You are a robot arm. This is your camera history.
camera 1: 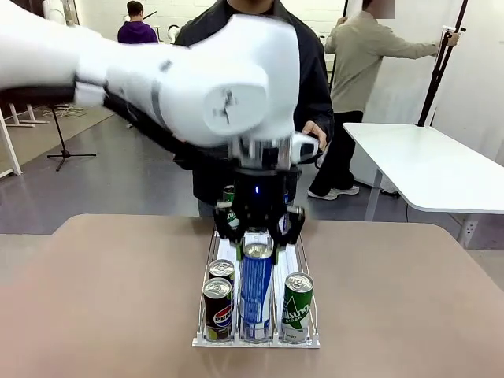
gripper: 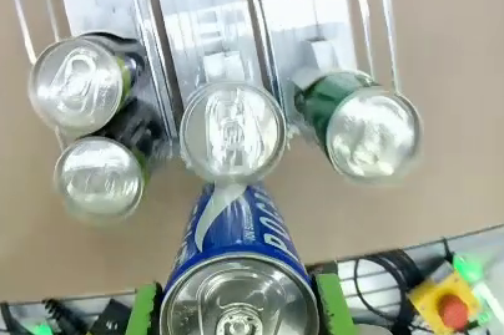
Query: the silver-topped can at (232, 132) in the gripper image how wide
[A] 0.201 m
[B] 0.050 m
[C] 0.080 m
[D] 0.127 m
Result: [B] 0.050 m
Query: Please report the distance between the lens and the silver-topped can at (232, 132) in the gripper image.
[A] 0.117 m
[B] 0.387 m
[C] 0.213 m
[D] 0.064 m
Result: [C] 0.213 m
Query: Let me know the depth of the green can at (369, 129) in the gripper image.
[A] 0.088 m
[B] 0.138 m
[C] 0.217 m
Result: [C] 0.217 m
